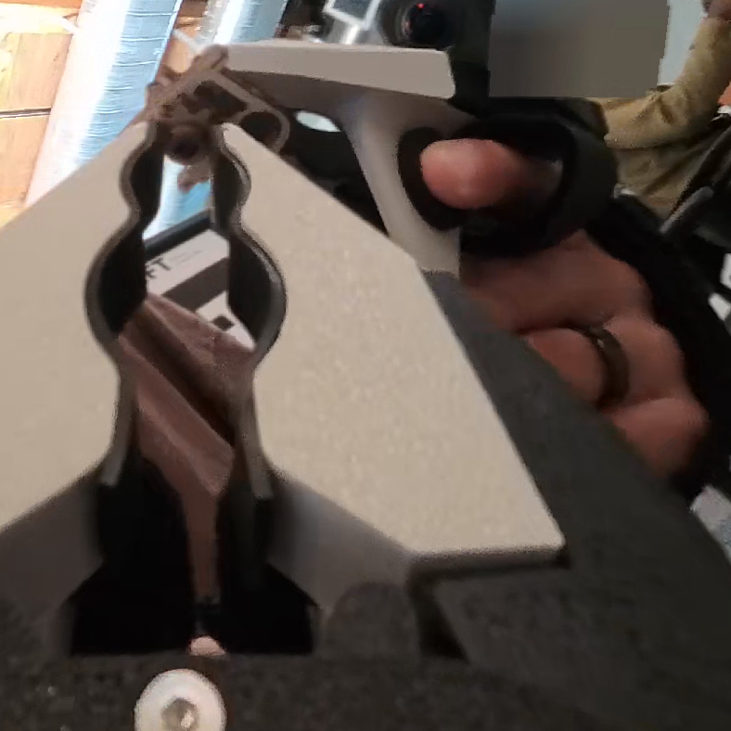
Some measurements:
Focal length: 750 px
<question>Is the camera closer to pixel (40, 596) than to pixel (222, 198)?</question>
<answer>yes</answer>
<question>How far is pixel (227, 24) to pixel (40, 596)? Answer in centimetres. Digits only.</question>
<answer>385.0</answer>
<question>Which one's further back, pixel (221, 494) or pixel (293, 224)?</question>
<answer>pixel (221, 494)</answer>
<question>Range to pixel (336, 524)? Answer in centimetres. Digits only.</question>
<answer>7.2</answer>
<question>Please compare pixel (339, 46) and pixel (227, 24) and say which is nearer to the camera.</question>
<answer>pixel (339, 46)</answer>
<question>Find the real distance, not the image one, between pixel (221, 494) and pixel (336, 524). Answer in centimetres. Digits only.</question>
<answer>28.9</answer>
